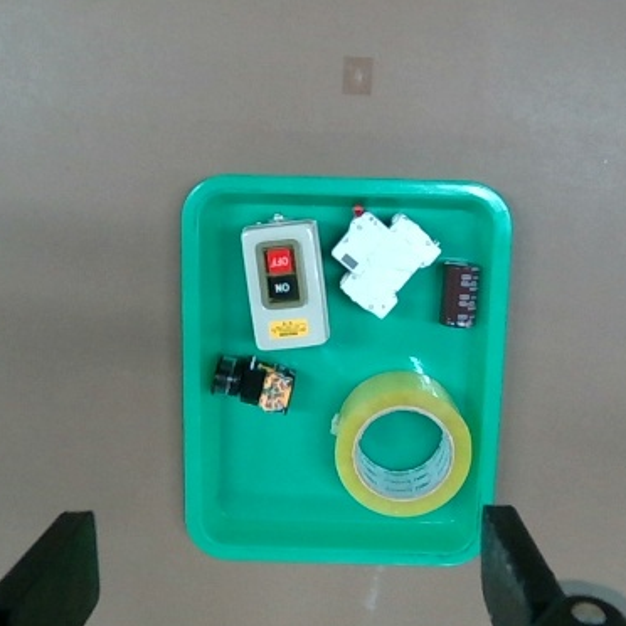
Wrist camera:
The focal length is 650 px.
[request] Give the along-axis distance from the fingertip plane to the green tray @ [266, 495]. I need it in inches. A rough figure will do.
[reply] Looks like 16 in.
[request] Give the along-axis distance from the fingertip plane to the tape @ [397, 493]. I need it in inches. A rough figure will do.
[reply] Looks like 14 in.
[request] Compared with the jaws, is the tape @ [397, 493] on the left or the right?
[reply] Should be right.
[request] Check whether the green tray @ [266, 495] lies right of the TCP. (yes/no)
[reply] no
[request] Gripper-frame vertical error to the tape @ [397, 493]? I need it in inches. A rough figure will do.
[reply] The gripper's vertical error to the tape @ [397, 493], expressed in its own frame, is 6 in down.
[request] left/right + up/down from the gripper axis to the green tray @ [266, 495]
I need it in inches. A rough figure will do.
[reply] It's 2 in to the left and 7 in down in the gripper's frame.
